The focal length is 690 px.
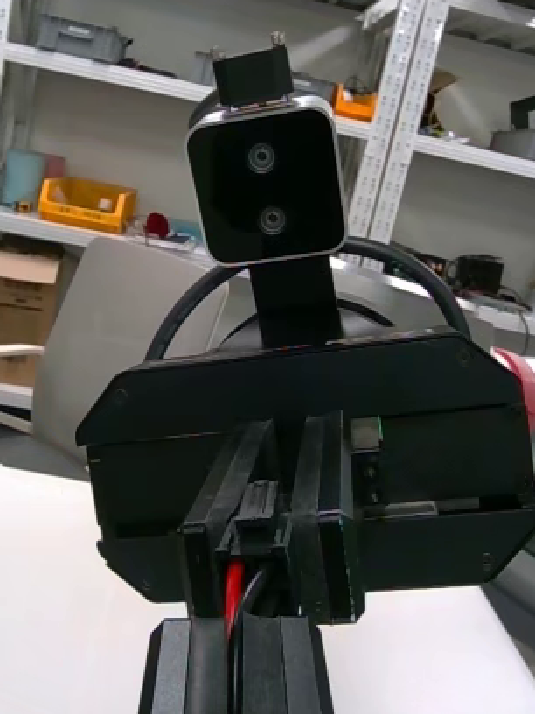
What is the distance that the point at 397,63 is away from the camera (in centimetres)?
233.3

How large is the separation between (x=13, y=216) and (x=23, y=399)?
65.4 centimetres

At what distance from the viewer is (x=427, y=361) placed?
17.0 centimetres

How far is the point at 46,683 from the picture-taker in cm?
59.1

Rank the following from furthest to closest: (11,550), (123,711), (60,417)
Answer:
(60,417) > (11,550) > (123,711)

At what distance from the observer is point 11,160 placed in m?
2.414

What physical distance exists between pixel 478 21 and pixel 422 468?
2.645m

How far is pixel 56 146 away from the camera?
2.625 metres

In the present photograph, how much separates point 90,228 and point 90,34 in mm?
640

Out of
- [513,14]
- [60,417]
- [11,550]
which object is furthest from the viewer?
[513,14]

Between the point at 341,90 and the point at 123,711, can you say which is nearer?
the point at 123,711

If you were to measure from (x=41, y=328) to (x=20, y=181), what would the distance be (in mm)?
536

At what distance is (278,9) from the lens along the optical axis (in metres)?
2.559

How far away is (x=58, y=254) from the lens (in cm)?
246.9

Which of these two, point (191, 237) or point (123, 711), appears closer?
point (123, 711)

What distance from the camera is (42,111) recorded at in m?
2.589

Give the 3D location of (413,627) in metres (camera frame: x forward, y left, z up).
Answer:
(0.797, -0.166, -0.308)

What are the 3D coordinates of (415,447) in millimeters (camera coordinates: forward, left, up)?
(172, -36, -22)

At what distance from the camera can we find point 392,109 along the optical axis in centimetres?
237.2

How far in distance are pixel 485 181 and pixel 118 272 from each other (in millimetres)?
1912

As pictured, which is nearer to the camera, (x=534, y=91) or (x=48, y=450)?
(x=48, y=450)

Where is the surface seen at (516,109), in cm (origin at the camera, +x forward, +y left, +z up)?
(257.8, -94.6, 94.3)

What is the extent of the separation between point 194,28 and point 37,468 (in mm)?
1880
